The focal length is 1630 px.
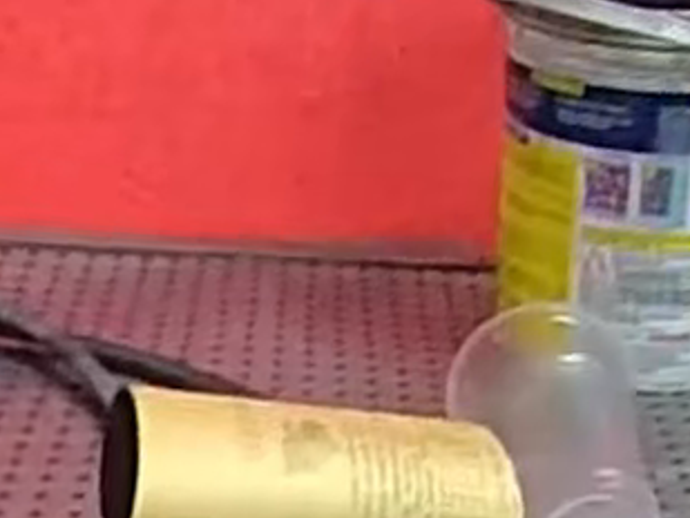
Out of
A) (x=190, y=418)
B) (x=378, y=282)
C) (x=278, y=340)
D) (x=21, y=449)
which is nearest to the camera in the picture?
(x=190, y=418)

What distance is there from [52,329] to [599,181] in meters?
0.304

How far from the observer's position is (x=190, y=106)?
105.4 centimetres

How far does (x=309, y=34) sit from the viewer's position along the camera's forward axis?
1035 mm

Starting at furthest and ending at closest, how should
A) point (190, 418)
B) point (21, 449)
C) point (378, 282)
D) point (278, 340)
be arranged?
1. point (378, 282)
2. point (278, 340)
3. point (21, 449)
4. point (190, 418)

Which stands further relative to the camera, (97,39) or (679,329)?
(97,39)

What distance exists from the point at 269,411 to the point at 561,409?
5.84 inches

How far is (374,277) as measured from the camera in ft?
3.281

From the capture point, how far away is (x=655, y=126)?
2.644 feet

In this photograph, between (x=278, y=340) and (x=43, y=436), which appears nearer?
(x=43, y=436)

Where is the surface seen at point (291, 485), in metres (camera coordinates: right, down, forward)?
(-0.019, 0.079, 0.574)

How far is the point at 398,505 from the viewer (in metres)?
0.585

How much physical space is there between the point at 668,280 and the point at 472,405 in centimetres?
17.0

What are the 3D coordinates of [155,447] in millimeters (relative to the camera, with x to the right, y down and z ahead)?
(-64, 64, 561)

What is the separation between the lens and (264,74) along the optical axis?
41.09 inches

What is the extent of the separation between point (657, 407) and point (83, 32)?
0.442 metres

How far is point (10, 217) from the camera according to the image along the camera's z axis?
1072mm

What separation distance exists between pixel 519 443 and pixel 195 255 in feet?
1.243

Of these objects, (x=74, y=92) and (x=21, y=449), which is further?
(x=74, y=92)

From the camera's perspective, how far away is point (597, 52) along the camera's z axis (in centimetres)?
79.5

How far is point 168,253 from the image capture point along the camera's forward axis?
1017 millimetres

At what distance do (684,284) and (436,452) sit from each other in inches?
10.54

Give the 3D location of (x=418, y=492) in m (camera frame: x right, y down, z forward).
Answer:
(0.027, 0.085, 0.591)
